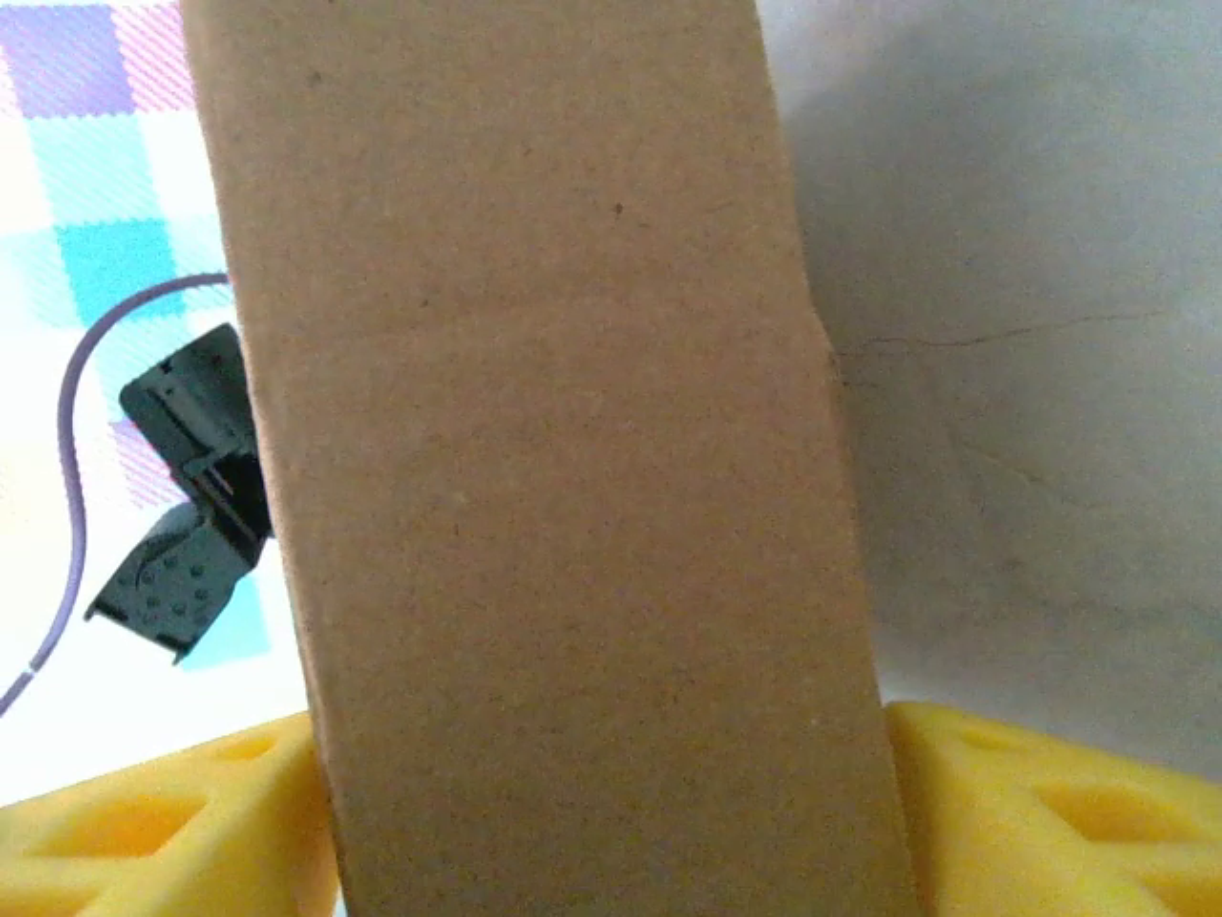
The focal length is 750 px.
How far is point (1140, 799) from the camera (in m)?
0.068
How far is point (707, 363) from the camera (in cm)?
7.2
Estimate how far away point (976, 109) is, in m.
0.108
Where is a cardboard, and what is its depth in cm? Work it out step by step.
Position in the image: (541, 358)
Opposite edges: (275, 507), (832, 406)
Size in the image = sqrt((832 - 275)^2 + (507 - 406)^2) = 566 px
Real size ≈ 5.4 cm
Depth = focal length * real size / size in the image = 750 * 5.4 / 566 = 7.2 cm
